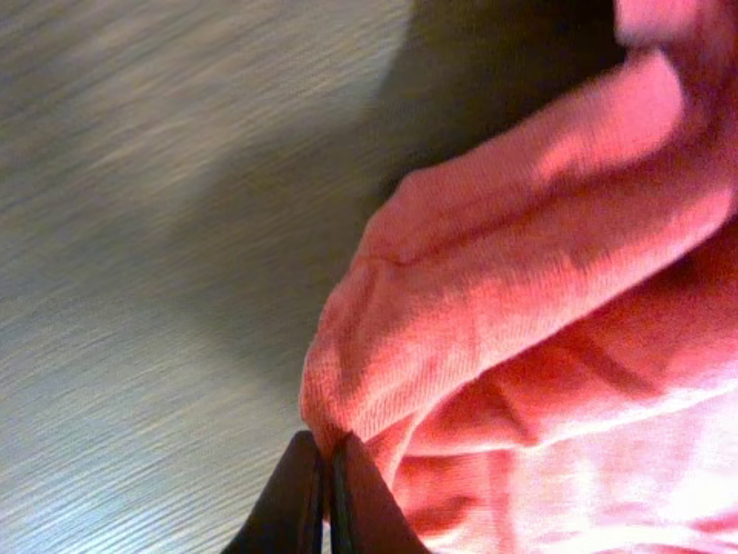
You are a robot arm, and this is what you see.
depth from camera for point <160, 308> 4.7 inches
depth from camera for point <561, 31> 4.6 inches
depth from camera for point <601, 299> 4.3 inches
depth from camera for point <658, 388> 4.7 inches
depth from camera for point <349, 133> 4.5 inches
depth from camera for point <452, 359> 4.1 inches
